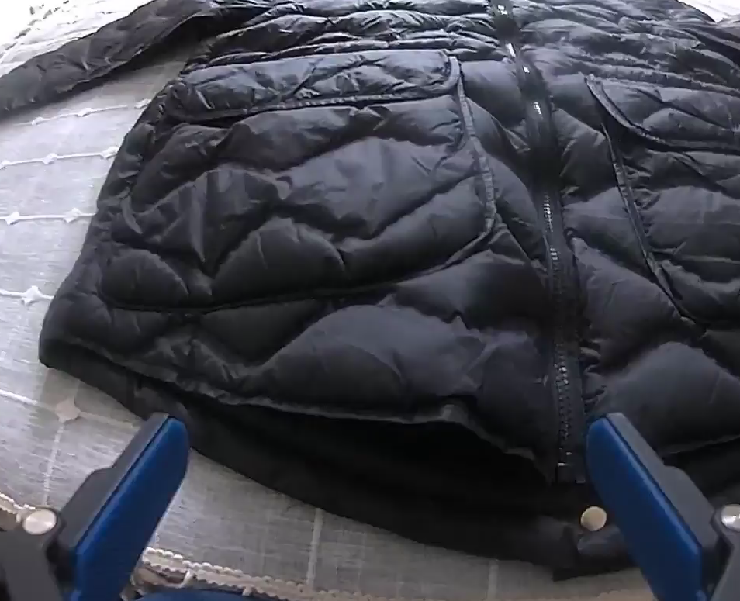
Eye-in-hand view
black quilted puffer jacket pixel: <482, 216>
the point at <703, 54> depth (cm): 29
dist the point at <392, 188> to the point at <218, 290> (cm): 10
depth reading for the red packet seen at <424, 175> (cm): Not in the image.
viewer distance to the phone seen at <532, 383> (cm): Phone not visible.
